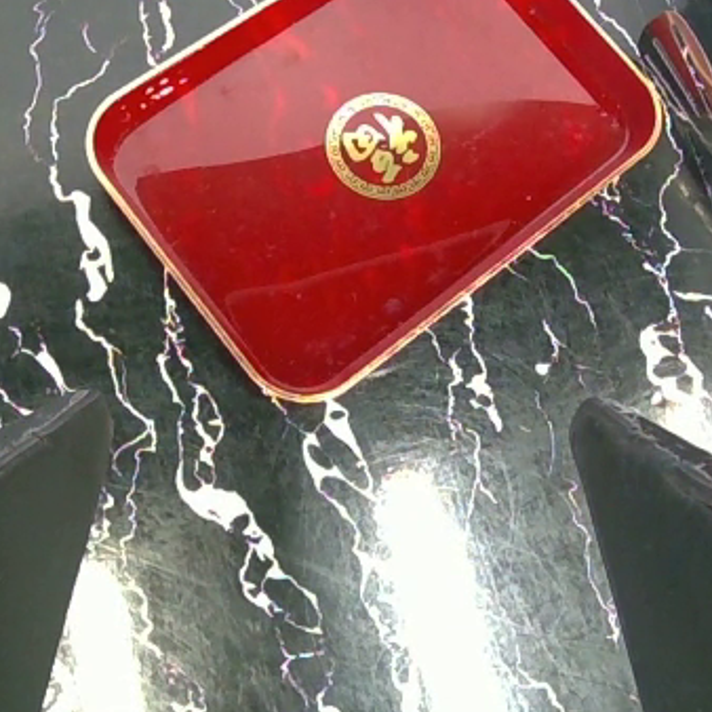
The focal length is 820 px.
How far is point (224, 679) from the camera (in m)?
0.330
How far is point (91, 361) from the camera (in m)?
0.355
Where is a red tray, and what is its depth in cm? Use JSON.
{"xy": [289, 222], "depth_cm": 37.8}
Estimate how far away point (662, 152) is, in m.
0.413
